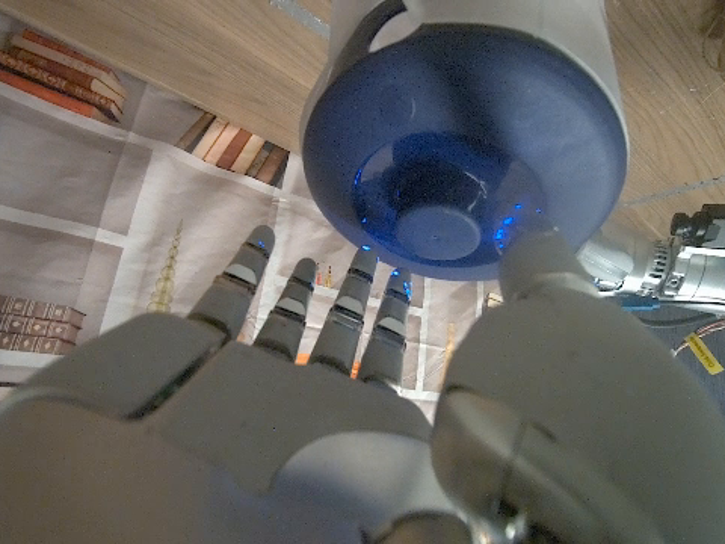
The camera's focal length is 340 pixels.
lid position in the image ... <461, 136>
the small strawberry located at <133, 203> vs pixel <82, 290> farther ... can't see any small strawberry
